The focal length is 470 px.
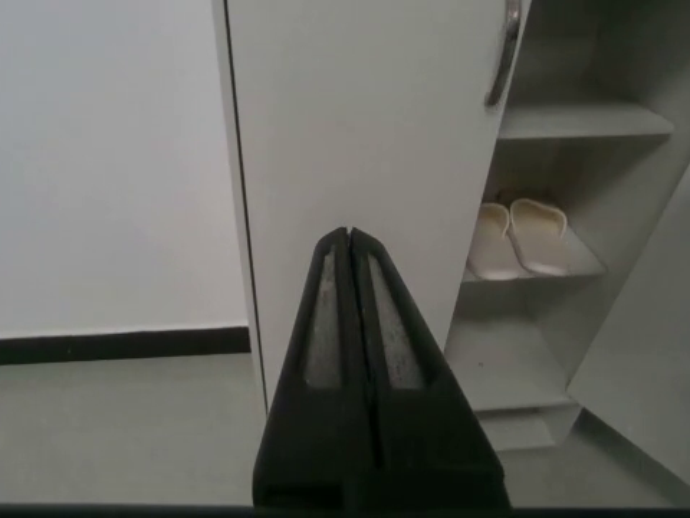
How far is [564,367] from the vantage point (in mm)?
728

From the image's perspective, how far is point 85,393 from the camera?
2.585 ft

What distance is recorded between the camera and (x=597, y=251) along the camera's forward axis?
2.118 feet

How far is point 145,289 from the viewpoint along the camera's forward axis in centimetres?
77.1

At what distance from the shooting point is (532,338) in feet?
2.574

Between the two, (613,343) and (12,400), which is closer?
(613,343)

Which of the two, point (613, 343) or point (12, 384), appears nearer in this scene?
point (613, 343)

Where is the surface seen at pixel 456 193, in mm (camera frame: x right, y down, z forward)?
(102, -61, 450)

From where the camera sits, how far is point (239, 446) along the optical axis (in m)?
0.741

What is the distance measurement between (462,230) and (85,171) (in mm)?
513

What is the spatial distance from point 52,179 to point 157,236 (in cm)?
16.4

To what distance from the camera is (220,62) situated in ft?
1.106

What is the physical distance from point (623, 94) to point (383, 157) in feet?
1.192

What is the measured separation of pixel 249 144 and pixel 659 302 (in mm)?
482

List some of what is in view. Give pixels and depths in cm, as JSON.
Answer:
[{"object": "closed door", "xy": [354, 130], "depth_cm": 39.3}]

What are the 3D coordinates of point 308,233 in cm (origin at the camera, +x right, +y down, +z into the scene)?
(-3.6, -2.4, 44.5)

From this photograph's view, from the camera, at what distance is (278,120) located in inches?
14.73
